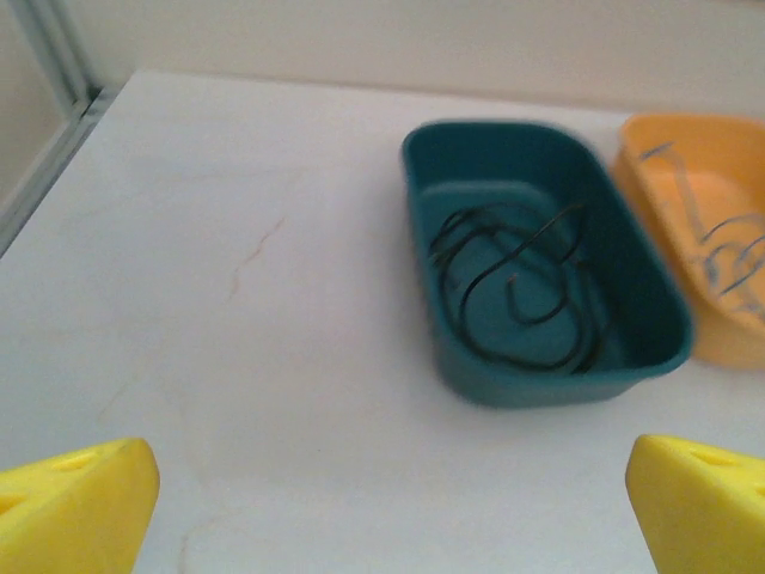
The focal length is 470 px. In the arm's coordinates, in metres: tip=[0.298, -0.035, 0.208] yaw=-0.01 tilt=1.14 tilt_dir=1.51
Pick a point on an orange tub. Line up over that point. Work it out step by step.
Orange tub: pixel (717, 341)
Going straight down, the gripper lands: below the image
Gap right in the image ≈ 0.239 m
Gap up in the image ≈ 0.139 m
Image right, in the arm's axes = (cos(yaw), sin(yaw)) = (cos(-0.01), sin(-0.01)) = (1.000, -0.010)
Image up, in the arm's axes = (-sin(yaw), cos(yaw)) = (0.010, 1.000)
Move = gap right · image right + gap up · image up = 0.239 · (1.000, -0.010) + 0.139 · (0.010, 1.000) = (0.240, 0.137) m
New position = tip + move = (0.298, -0.035) + (0.240, 0.137) = (0.538, 0.102) m
Length of the move = √(0.240² + 0.137²) = 0.276 m
Lined up before the move (within 0.02 m)? 0.276 ≥ 0.02, so no
